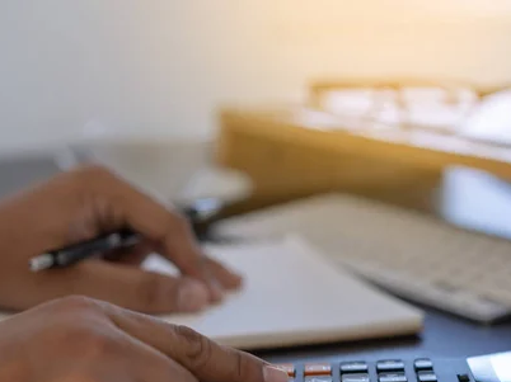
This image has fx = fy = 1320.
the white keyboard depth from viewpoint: 70 cm
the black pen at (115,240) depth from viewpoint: 66 cm
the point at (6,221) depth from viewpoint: 64 cm
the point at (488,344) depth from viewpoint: 58 cm
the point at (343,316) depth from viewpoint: 60 cm
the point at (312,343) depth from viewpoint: 58 cm
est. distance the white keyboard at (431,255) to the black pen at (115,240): 17 cm
